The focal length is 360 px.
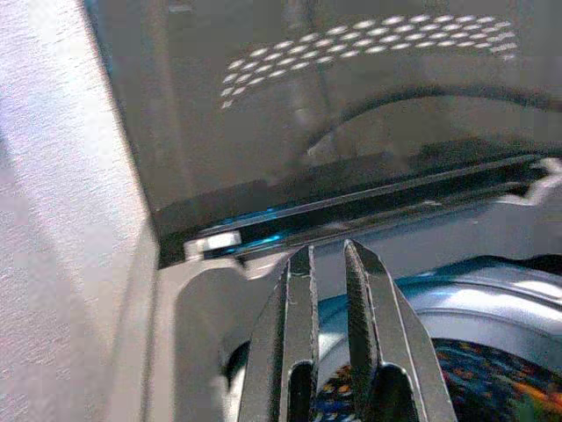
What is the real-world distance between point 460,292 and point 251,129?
1.102ft

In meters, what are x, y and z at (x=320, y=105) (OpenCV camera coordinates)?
(0.030, -0.088, 0.297)

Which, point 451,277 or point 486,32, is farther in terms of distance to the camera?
point 451,277

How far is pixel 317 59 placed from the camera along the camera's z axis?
280mm

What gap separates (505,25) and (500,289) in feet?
0.96

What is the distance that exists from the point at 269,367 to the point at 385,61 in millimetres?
289

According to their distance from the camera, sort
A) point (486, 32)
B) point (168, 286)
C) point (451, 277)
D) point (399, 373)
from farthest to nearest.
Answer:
point (451, 277), point (486, 32), point (168, 286), point (399, 373)

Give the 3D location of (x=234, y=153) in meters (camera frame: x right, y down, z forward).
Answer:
(-0.040, -0.047, 0.292)

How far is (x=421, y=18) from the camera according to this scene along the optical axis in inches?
11.39

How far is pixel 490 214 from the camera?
0.38 m

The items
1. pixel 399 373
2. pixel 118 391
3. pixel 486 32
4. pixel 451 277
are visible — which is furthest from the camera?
pixel 451 277

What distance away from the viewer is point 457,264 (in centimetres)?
42.6

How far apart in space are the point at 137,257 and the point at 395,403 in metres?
0.26

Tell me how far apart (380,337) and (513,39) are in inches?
14.08

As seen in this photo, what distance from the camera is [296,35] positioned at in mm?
268

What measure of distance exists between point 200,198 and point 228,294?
0.274ft

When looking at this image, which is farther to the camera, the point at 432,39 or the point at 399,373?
the point at 432,39

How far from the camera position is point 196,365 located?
9.89 inches

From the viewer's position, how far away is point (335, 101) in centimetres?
29.9

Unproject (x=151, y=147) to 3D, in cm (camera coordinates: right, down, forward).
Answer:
(-9.9, -4.7, 26.8)

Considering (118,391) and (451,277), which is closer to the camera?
(118,391)

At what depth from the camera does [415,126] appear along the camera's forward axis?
333 mm

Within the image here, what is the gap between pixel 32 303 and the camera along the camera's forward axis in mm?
388
